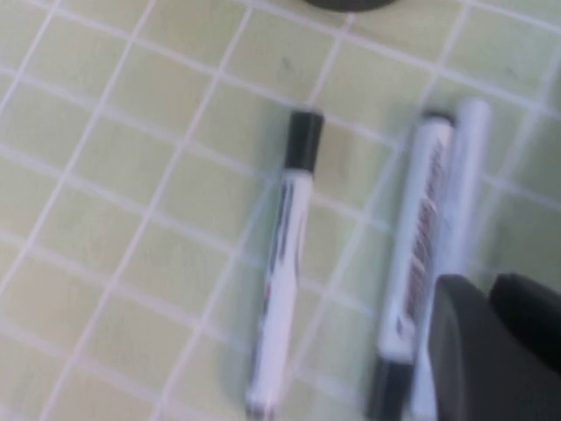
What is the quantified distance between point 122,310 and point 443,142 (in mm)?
168

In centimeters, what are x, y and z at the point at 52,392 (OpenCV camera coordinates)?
(-10.5, 8.4, 25.3)

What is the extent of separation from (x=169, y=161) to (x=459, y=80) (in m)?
0.14

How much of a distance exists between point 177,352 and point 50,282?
0.07 m

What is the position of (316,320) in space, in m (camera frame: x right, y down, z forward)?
(0.020, 0.048, 0.245)

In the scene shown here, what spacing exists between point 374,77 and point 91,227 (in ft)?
0.51

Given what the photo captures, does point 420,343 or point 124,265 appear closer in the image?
point 420,343

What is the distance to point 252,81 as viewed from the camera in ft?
0.86

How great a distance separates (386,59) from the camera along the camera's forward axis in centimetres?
25.6

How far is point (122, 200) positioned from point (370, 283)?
127mm

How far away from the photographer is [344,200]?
9.86 inches

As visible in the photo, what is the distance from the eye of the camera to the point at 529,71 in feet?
0.81

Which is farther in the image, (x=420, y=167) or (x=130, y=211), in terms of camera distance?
(x=130, y=211)

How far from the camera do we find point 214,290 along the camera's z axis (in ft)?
0.83

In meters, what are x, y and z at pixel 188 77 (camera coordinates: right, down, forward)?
(-0.043, -0.070, 0.268)

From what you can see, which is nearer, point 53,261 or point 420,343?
point 420,343

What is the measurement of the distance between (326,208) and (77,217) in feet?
0.41

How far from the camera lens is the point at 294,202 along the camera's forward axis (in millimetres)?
250

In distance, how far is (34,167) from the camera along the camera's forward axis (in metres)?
0.27

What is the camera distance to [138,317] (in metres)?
0.25

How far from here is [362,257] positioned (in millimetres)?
246
